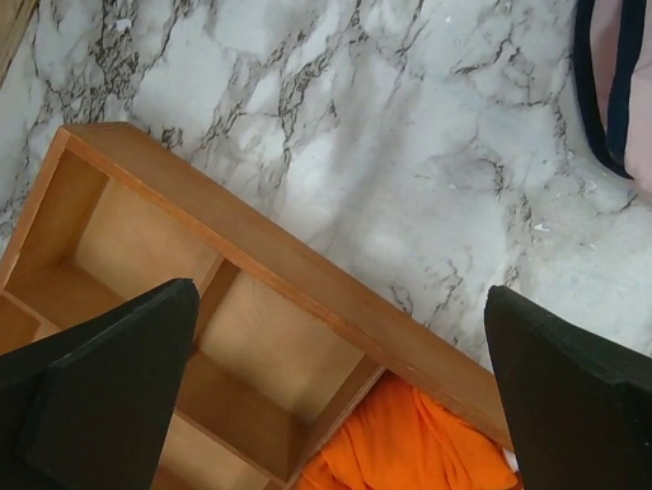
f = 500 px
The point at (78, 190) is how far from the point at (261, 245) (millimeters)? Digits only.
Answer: 97
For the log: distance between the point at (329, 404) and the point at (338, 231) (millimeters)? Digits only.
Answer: 95
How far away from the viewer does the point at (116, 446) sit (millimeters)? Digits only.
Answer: 105
